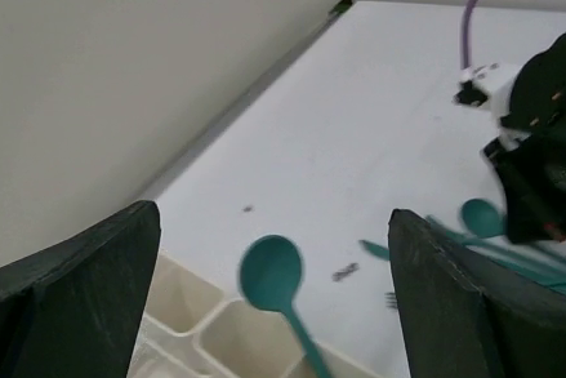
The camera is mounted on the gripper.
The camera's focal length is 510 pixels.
1. Along the approach vector, what's the offset from the TCP to the teal utensil at (272, 261)? Report lengths in meters. Round it.
Approximately 0.06 meters
